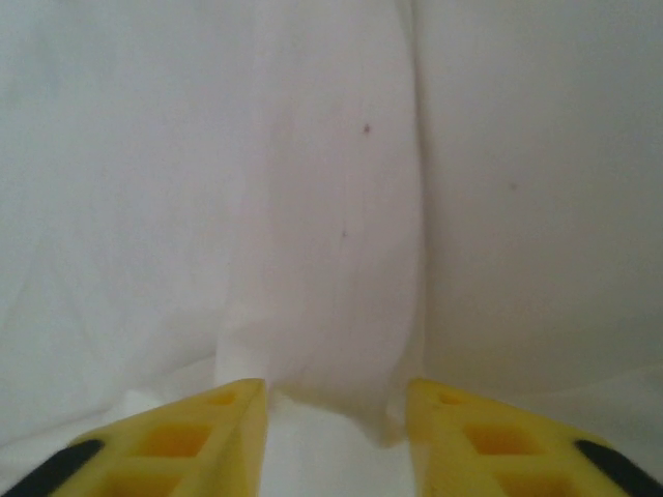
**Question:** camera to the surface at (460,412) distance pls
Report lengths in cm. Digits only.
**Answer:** 7.2

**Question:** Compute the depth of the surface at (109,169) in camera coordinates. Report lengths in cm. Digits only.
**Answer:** 16.6

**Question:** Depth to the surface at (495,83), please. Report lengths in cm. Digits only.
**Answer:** 9.0

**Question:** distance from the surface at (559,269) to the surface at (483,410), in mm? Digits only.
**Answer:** 40

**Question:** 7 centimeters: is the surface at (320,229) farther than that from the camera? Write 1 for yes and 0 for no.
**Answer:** 1

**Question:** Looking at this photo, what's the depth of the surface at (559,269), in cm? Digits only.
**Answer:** 9.3

